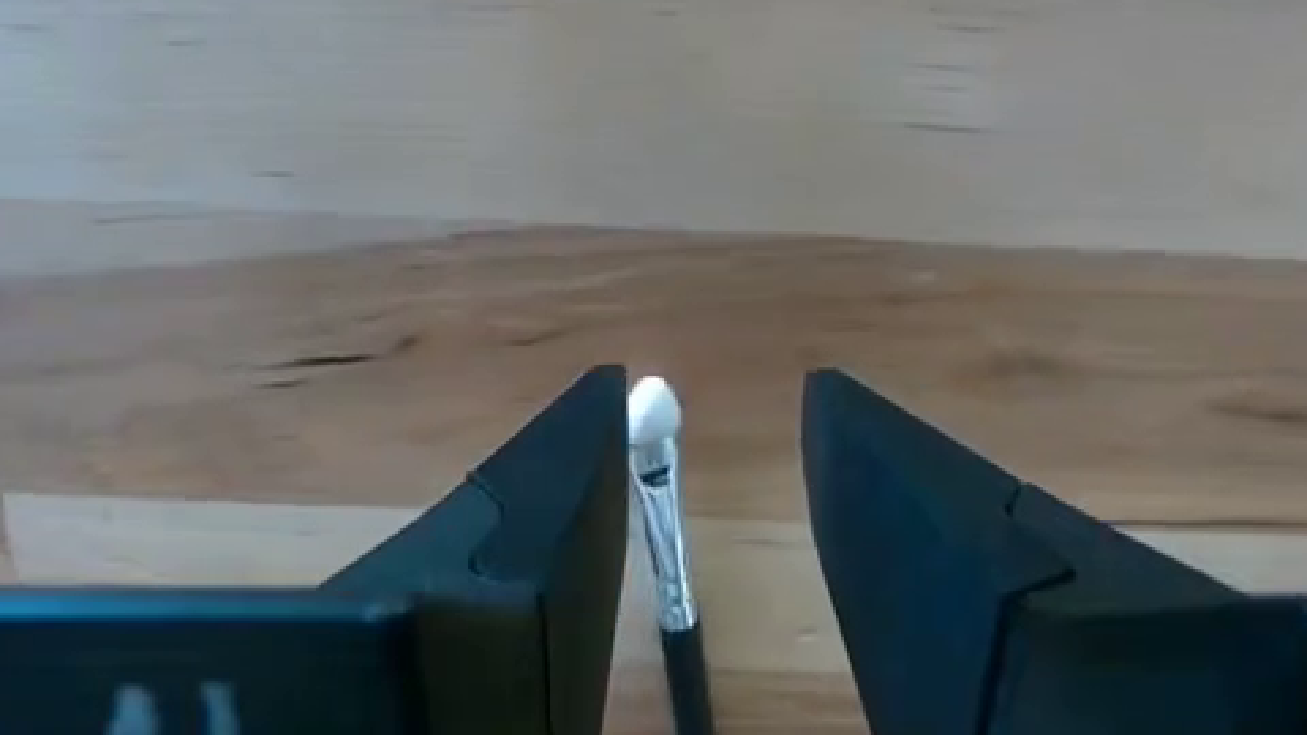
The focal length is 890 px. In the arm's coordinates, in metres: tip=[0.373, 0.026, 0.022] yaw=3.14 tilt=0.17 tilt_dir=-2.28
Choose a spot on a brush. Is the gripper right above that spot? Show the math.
Brush: pixel (652, 404)
Where the gripper would land: (705, 365)
Error right in the image ≈ -0.008 m
Error up in the image ≈ -0.006 m
Image right, in the arm's axes = (cos(yaw), sin(yaw)) = (cos(3.14), sin(3.14)) = (-1.000, 0.002)
Image up, in the arm's axes = (-sin(yaw), cos(yaw)) = (-0.002, -1.000)
Move = error right × image right + error up × image up = -0.008 × (-1.000, 0.002) + (-0.006) × (-0.002, -1.000) = (0.008, 0.006) m
Goal = tip + move = (0.373, 0.026) + (0.008, 0.006) = (0.381, 0.032) m
Length of the move = √(0.008² + 0.006²) = 0.010 m
Lined up (within 0.02 m)? 0.010 < 0.02, so yes
